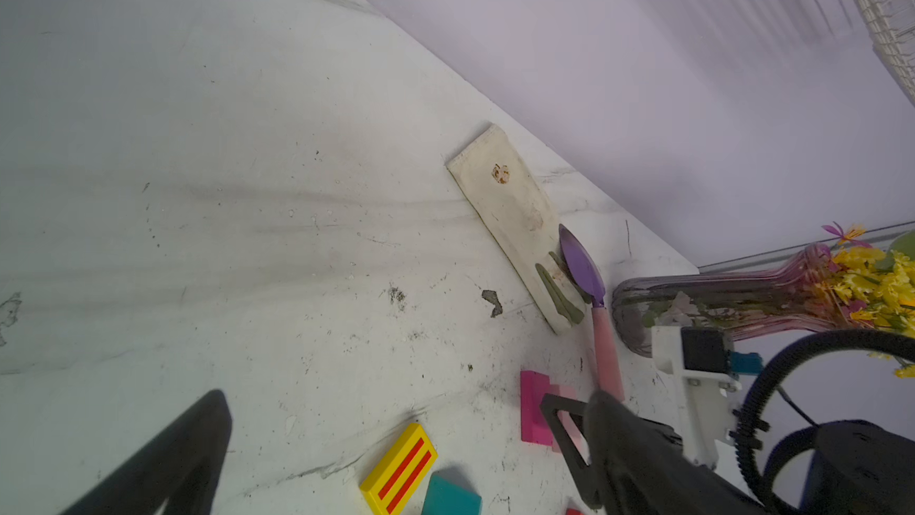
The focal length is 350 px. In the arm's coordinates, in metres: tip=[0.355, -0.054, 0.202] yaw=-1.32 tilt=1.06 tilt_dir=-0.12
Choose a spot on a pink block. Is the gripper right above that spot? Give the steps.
Pink block: at (534, 382)
Going straight down, the gripper lands at: (251, 412)
Offset right in the image ≈ 0.264 m
Offset up in the image ≈ 0.022 m
Image right, in the arm's axes = (cos(yaw), sin(yaw)) = (cos(-1.32), sin(-1.32)) = (0.248, -0.969)
Image up, in the arm's axes = (-sin(yaw), cos(yaw)) = (0.969, 0.248)
Move = offset right × image right + offset up × image up = 0.264 × (0.248, -0.969) + 0.022 × (0.969, 0.248) = (0.087, -0.250) m
Goal = tip + move = (0.355, -0.054) + (0.087, -0.250) = (0.442, -0.304) m
Length of the move = √(0.087² + (-0.250)²) = 0.265 m
Lined up (within 0.02 m)? 0.265 ≥ 0.02, so no
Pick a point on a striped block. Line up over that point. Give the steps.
Striped block: at (397, 474)
Going straight down, the gripper lands at: (251, 412)
Offset right in the image ≈ 0.105 m
Offset up in the image ≈ -0.038 m
Image right, in the arm's axes = (cos(yaw), sin(yaw)) = (cos(-1.32), sin(-1.32)) = (0.248, -0.969)
Image up, in the arm's axes = (-sin(yaw), cos(yaw)) = (0.969, 0.248)
Move = offset right × image right + offset up × image up = 0.105 × (0.248, -0.969) + (-0.038) × (0.969, 0.248) = (-0.011, -0.111) m
Goal = tip + move = (0.355, -0.054) + (-0.011, -0.111) = (0.344, -0.165) m
Length of the move = √((-0.011)² + (-0.111)²) = 0.112 m
Already lined up (within 0.02 m)? 0.112 ≥ 0.02, so no
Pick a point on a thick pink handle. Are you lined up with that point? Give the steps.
Thick pink handle: at (607, 369)
Going straight down, the gripper lands at: (251, 412)
Offset right in the image ≈ 0.393 m
Offset up in the image ≈ 0.039 m
Image right, in the arm's axes = (cos(yaw), sin(yaw)) = (cos(-1.32), sin(-1.32)) = (0.248, -0.969)
Image up, in the arm's axes = (-sin(yaw), cos(yaw)) = (0.969, 0.248)
Move = offset right × image right + offset up × image up = 0.393 × (0.248, -0.969) + 0.039 × (0.969, 0.248) = (0.135, -0.371) m
Goal = tip + move = (0.355, -0.054) + (0.135, -0.371) = (0.490, -0.425) m
Length of the move = √(0.135² + (-0.371)²) = 0.395 m
Lined up (within 0.02 m)? 0.395 ≥ 0.02, so no
